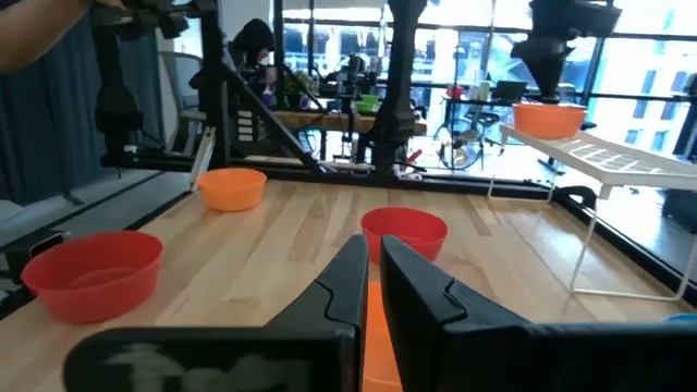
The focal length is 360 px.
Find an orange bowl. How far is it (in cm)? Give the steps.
Location: (243, 190)
Edge pixels: (199, 190), (263, 190)
Apparent span = 263 - 199 = 64 px
Real span: about 10.4 cm
Distance from the camera = focal length * real span / apparent span = 360 * 10.4 / 64 = 58.5 cm
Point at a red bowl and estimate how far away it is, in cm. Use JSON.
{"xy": [102, 262], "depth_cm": 40.6}
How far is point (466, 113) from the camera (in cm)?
356.7
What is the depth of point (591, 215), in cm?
62.9
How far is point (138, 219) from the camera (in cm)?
55.7
